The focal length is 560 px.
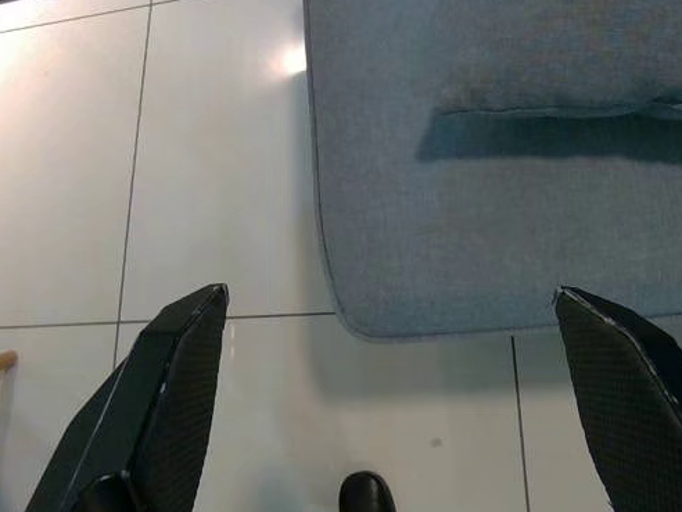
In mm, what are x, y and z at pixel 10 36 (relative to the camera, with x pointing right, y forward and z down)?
(-597, 997, -396)

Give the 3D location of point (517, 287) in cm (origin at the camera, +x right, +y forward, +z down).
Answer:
(12.0, 37.9, 2.1)

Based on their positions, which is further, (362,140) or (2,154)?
(2,154)

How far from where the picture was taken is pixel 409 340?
1.292ft

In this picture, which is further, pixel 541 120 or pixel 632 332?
pixel 541 120

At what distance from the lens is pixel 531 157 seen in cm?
39.6

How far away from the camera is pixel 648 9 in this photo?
314 millimetres

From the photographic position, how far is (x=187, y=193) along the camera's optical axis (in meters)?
0.833

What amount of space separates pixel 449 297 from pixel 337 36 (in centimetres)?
23.6

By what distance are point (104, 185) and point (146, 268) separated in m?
0.161

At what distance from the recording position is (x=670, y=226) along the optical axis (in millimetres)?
365

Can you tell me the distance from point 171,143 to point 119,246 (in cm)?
17.4

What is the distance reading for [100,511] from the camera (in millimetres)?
68

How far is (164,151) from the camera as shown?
0.860 m

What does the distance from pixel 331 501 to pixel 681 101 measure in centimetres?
57.3

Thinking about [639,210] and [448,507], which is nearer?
[639,210]

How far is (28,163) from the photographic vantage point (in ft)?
2.987

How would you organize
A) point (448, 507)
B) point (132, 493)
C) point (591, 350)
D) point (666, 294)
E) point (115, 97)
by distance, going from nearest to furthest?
point (132, 493) → point (591, 350) → point (666, 294) → point (448, 507) → point (115, 97)

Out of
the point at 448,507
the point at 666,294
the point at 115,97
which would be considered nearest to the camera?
the point at 666,294

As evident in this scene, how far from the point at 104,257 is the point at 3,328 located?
0.621 ft

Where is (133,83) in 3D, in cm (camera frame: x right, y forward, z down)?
(-33.8, 90.5, -28.1)

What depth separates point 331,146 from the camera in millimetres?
434

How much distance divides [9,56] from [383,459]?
3.049 ft
